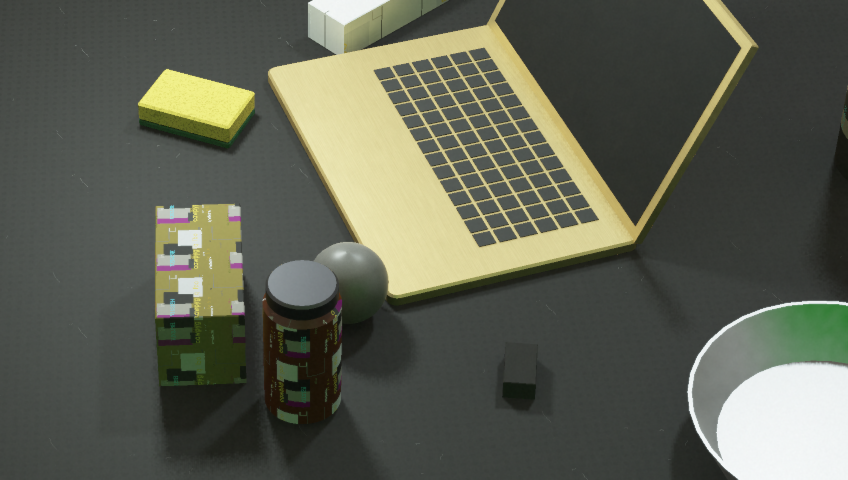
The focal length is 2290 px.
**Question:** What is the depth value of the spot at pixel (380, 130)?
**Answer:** 6.8 ft

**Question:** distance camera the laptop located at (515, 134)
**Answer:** 6.8 ft

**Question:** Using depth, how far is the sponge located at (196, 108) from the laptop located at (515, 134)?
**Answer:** 0.9 ft

